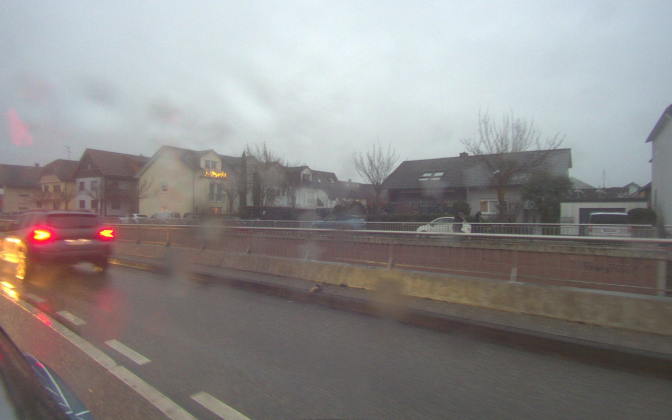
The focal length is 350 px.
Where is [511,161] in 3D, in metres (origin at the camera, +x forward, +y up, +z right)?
(13.10, 1.72, 6.77)

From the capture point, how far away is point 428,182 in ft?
119

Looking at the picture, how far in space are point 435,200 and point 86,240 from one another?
3387 cm

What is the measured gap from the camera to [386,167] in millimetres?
17966

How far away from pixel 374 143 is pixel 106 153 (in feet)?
164

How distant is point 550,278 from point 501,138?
22.8 ft

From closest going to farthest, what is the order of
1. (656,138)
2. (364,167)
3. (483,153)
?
(483,153) < (364,167) < (656,138)

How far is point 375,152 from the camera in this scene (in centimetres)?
1829

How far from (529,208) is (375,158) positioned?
20298mm

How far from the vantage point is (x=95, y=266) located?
25.4 ft

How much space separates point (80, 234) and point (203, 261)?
284cm

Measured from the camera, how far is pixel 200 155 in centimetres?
4145

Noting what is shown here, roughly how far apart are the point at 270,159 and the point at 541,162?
29.1 meters

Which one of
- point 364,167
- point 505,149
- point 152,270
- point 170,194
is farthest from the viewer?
point 170,194

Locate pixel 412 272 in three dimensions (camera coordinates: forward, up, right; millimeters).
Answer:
(14787, -2602, 3441)

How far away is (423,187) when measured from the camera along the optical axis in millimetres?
35749

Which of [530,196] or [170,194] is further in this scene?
[170,194]

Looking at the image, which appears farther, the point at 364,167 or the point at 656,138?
the point at 656,138

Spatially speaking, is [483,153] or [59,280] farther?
[483,153]

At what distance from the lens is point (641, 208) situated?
69.1ft

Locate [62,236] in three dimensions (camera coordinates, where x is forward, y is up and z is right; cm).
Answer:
(744, -58, -571)

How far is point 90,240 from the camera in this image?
7811mm

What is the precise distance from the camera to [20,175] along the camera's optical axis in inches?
2976
